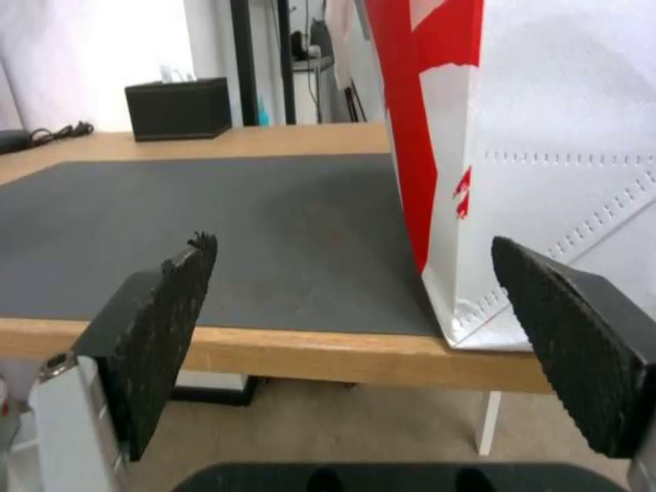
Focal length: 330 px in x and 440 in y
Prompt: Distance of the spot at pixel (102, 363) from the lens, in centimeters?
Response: 7 centimeters

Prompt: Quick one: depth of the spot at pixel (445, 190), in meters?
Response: 0.23 meters

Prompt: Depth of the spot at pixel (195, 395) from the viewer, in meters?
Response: 1.23 meters

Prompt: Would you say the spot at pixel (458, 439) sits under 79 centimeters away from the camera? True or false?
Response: false

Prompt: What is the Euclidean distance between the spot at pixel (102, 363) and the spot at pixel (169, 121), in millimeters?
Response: 814 millimeters

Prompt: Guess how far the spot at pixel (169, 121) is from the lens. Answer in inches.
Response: 31 inches

